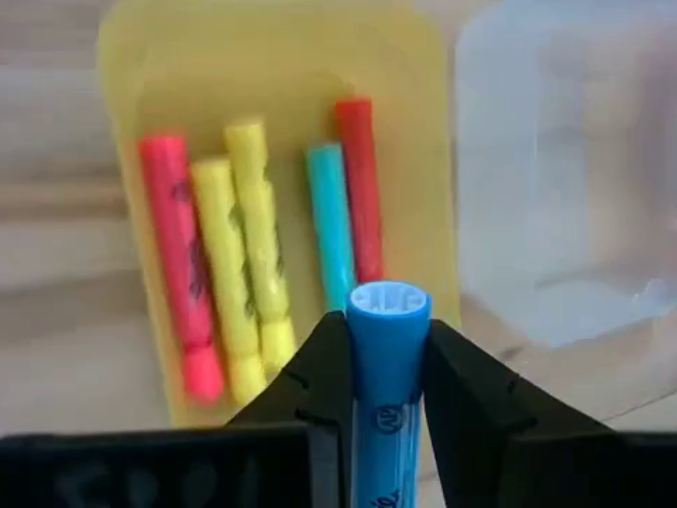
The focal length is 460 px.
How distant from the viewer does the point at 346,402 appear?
6.7cm

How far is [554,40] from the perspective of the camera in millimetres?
282

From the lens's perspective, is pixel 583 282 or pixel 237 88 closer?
pixel 237 88

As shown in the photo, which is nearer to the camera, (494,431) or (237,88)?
(494,431)

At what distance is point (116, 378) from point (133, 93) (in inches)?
5.06

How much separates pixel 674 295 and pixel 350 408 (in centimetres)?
41.5

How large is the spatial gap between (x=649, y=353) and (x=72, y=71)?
17.35 inches

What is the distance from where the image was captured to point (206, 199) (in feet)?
0.652

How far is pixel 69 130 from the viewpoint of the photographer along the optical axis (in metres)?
0.191

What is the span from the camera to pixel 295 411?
6.4 centimetres

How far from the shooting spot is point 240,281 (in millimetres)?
208

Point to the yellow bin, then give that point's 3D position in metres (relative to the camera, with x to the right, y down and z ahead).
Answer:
(277, 57), at (-0.029, -0.094, 0.219)

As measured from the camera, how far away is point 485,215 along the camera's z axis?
0.282 meters

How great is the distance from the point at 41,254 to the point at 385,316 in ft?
0.559

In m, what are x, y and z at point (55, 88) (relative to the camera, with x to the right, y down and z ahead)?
(-0.115, -0.067, 0.187)

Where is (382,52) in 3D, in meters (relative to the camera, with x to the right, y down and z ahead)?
(0.023, -0.105, 0.239)

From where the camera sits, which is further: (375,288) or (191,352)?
(191,352)

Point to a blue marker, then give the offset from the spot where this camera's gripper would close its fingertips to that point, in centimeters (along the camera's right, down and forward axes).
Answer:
(388, 353), offset (-0.3, 0.0, -1.8)

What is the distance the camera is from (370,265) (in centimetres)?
23.6
